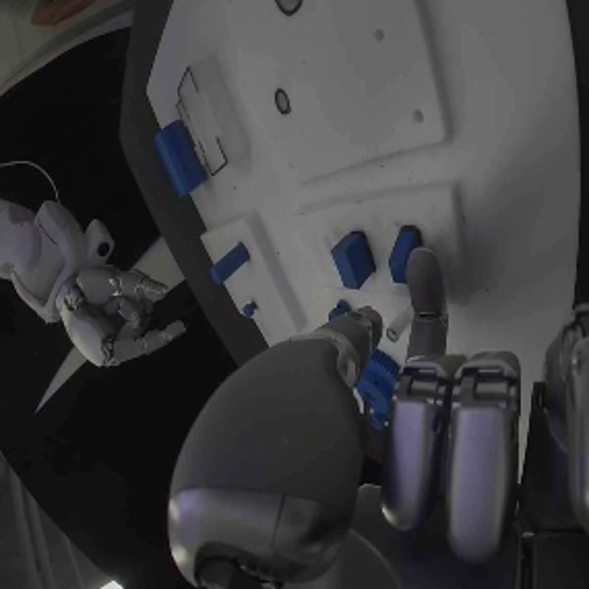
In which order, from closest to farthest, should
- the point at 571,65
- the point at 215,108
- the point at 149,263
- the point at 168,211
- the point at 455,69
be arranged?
the point at 571,65 → the point at 455,69 → the point at 215,108 → the point at 168,211 → the point at 149,263

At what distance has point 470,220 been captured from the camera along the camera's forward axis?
0.350 ft

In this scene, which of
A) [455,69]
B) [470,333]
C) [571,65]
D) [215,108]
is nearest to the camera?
[571,65]

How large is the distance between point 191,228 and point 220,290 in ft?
0.331

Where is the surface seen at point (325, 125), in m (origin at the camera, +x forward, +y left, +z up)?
(0.135, -0.013, 0.069)

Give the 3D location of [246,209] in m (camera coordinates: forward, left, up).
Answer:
(0.267, 0.046, 0.064)

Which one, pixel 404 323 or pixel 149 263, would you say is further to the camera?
pixel 149 263

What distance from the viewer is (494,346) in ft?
0.412

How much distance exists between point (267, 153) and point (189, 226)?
0.306 m

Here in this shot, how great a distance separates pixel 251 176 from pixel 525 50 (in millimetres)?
203

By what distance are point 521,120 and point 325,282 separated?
0.515 ft

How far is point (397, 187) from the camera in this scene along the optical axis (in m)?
0.128

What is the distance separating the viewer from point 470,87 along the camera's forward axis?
3.18 inches

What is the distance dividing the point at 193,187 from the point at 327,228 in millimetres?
177

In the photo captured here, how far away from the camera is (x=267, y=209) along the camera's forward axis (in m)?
0.238

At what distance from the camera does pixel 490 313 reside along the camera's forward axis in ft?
0.390

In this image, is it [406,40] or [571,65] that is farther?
[406,40]

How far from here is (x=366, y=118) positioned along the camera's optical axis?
4.51 inches

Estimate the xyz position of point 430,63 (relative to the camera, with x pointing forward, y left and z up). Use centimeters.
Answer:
(8.2, -4.4, 7.0)

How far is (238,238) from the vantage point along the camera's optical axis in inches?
10.98

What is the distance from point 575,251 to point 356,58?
4.37 inches

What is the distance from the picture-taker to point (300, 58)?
125 millimetres

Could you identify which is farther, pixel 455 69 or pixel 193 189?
pixel 193 189
